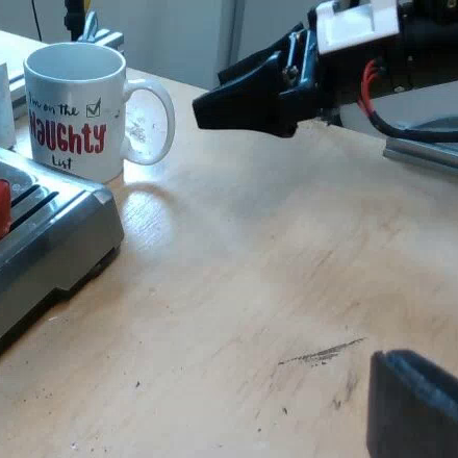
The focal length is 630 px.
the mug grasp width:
4 inches.
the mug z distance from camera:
19 inches.
